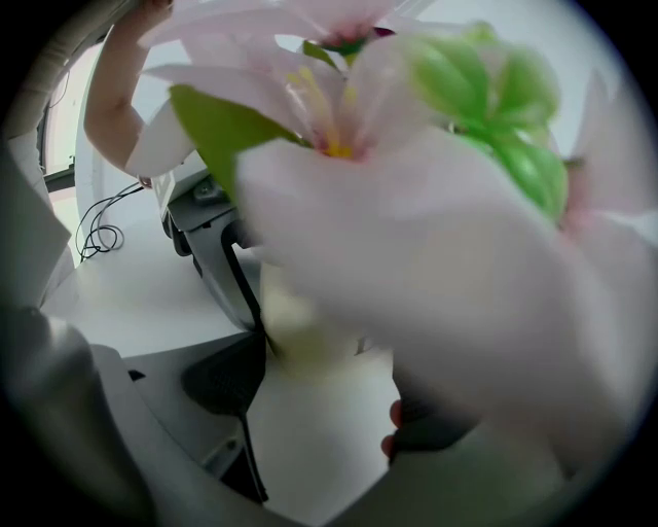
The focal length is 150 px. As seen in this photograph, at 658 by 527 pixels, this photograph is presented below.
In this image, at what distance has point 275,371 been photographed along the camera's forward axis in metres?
0.099

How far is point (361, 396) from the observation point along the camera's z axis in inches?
3.74

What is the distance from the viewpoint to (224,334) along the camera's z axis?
0.361 ft

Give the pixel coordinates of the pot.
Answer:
(309,330)
